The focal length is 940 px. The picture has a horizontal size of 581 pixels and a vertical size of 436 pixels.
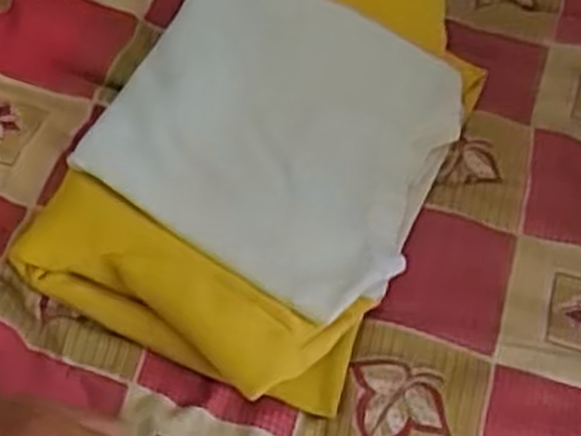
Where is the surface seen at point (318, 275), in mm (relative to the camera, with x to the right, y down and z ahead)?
(16, 34, 554)

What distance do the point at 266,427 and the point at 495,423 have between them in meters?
0.132

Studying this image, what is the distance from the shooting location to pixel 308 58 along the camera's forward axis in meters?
0.650

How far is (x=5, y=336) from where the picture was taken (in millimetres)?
555

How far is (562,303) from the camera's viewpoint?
612 mm

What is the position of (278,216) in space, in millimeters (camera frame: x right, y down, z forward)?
(-7, -1, 583)

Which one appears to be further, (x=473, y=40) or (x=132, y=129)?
(x=473, y=40)

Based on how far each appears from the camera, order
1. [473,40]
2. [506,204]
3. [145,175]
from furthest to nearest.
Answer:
[473,40] > [506,204] > [145,175]

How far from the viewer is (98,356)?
1.838 feet

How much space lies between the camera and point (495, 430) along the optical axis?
55.7 cm

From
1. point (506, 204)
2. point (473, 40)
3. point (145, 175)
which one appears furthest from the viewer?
point (473, 40)

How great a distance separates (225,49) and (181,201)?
12.6 centimetres

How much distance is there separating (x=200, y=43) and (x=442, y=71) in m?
0.170

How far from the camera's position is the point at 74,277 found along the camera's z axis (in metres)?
0.561

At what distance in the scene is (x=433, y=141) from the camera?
0.641m

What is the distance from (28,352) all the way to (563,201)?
368mm

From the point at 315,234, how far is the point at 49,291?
0.541 ft

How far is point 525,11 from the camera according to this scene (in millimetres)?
764

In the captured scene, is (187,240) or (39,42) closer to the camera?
(187,240)

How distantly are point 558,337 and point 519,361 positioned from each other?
0.031 meters

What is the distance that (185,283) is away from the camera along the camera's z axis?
21.62 inches

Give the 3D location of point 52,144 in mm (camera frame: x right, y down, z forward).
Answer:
(-162, -50, 630)

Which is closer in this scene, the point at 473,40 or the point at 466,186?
the point at 466,186
